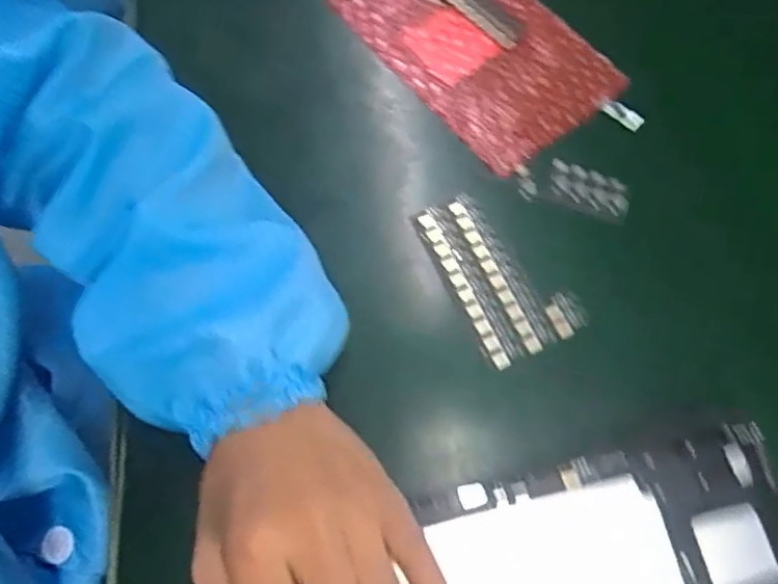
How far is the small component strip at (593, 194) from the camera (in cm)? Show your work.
Edges: (547, 178), (630, 206)
Real size ≈ 5.2 cm
Size in pixels = √((630 - 547)² + (206 - 178)²) = 88 px
Focal length ≈ 620 px
Depth = focal length × real size / size in pixels = 620 × 5.2 / 88 = 36.6 cm
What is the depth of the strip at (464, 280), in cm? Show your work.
Edges: (425, 210), (511, 365)
Real size ≈ 9.9 cm
Size in pixels = √((511 - 425)² + (365 - 210)²) = 177 px
Depth = focal length × real size / size in pixels = 620 × 9.9 / 177 = 34.7 cm
